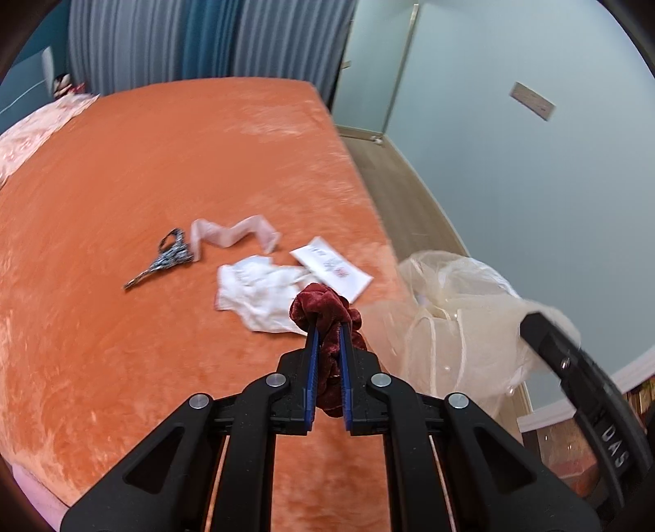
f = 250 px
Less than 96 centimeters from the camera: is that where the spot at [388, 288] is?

Yes.

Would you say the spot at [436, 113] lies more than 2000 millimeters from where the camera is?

No.

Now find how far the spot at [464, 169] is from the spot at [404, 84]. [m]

Roughly 1.011 meters.

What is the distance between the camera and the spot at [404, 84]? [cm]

Roughly 156.6 centimeters.

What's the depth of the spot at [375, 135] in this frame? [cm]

Roughly 197.1 centimeters.

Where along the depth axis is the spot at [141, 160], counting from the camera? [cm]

Roughly 47.0 centimeters.

